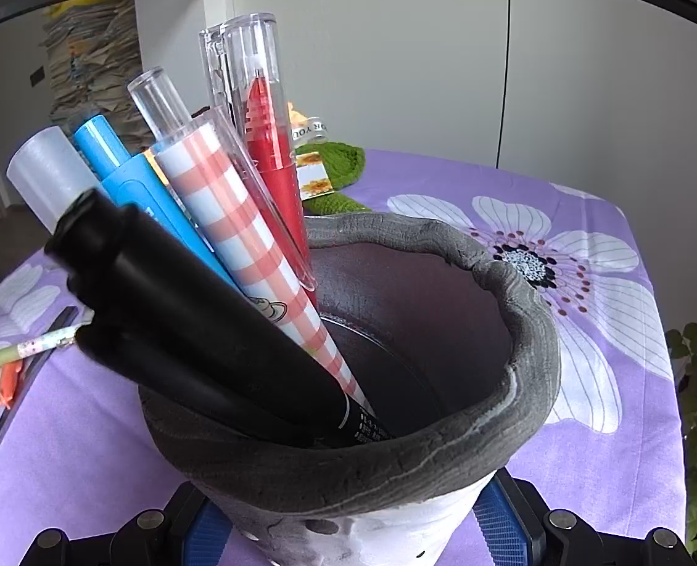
<question>in the picture how much farther away the purple flowered cloth at <608, 465> is than the checked pen at <244, 231>
Answer in cm. No need to be exact.</question>
<answer>6</answer>
<question>Camera-wise, the surface at <553, 164> or the red pen at <269, 132>, which is closer?</question>
<answer>red pen at <269, 132></answer>
<question>I want to know how far the black marker at <189, 305> is from the camera. Answer in cm. No need to be exact.</question>
<answer>4</answer>
<question>Who is nearer to the camera, the surface at <321, 176> or the surface at <402, 148>?</question>
<answer>surface at <321, 176></answer>
<question>Is the camera closer to the surface at <366, 150> than to the surface at <297, 555>?</question>
<answer>no</answer>
<question>What's the distance to the surface at <281, 298> from the camera position, in cm? No need to be exact.</question>
<answer>7</answer>
